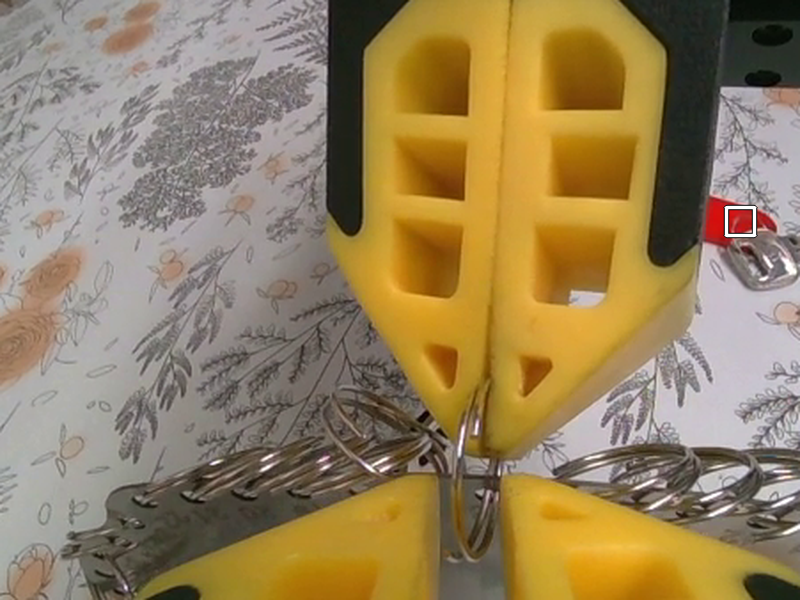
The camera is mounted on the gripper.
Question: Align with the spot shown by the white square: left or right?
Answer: right

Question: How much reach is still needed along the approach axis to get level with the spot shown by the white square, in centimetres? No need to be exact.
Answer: 18

